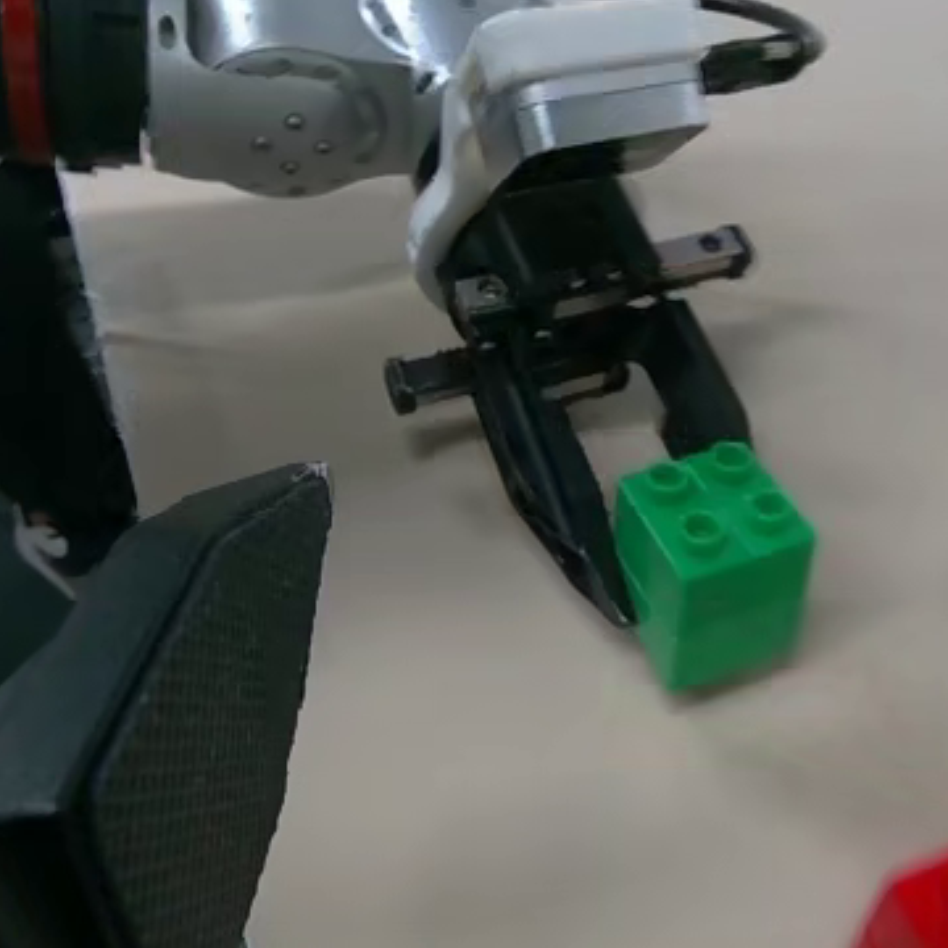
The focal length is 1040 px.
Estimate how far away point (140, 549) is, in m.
0.073
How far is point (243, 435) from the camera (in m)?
0.282
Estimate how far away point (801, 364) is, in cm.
30.1
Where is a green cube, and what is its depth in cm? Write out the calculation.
Pixel: (712, 541)
Edges: (687, 460), (754, 671)
Size in pixels = √((754 − 687)² + (671 − 460)²) = 221 px
Actual size ≈ 4.7 cm
Depth = focal length × actual size / size in pixels = 1040 × 4.7 / 221 = 22.1 cm
